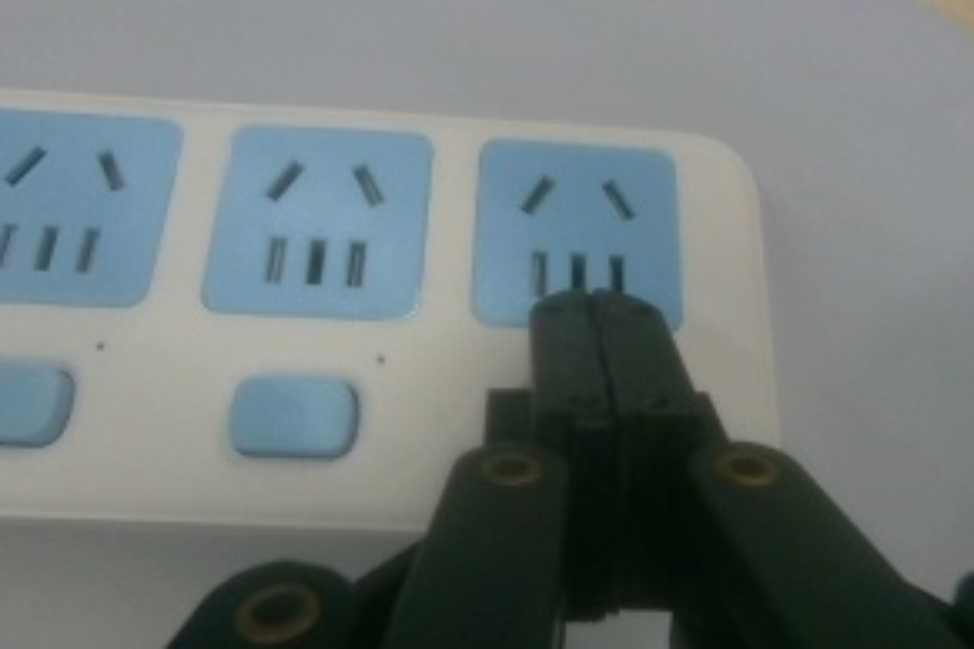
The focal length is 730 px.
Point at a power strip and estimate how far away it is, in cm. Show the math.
Location: (172, 302)
Opposite edges: (288, 527), (300, 113)
Apparent size = sqrt((300 - 288)^2 + (527 - 113)^2) = 414 px
Physical size: about 6.9 cm
Distance = focal length * physical size / apparent size = 730 * 6.9 / 414 = 12.2 cm
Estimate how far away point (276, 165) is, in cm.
12.2
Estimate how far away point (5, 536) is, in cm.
12.6
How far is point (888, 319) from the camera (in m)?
0.153
